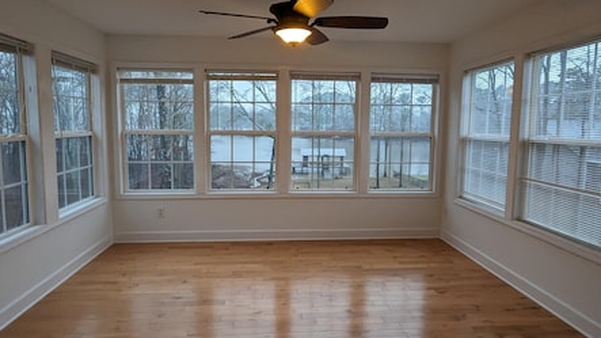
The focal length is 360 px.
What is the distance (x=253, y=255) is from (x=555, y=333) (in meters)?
2.66

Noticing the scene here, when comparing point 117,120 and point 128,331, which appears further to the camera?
point 117,120

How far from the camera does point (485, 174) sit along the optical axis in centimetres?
380

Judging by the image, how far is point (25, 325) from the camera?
8.46 ft

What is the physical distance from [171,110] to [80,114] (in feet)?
3.00

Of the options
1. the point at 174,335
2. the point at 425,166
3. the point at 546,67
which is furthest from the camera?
the point at 425,166

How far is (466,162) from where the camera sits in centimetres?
415

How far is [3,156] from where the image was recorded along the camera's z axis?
2634 mm

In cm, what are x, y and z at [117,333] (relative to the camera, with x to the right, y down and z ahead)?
(-125, 111, 248)

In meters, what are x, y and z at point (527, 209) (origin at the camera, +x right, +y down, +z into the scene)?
(2.00, 0.35, 3.18)

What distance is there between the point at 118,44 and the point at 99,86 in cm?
52

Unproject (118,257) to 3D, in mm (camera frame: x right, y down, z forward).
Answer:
(-1927, 926, 3834)

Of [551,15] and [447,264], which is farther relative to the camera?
[447,264]

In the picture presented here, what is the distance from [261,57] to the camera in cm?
409

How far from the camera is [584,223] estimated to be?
8.51ft

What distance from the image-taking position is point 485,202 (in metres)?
3.80

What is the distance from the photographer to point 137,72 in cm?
407

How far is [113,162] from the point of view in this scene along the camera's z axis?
162 inches

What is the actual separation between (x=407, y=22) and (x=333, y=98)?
126cm

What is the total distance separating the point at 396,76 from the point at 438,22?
3.13 feet

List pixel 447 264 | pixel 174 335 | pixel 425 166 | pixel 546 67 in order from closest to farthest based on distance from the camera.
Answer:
pixel 174 335, pixel 546 67, pixel 447 264, pixel 425 166

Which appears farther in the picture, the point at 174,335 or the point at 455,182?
the point at 455,182

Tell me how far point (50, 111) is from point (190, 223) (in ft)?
6.20
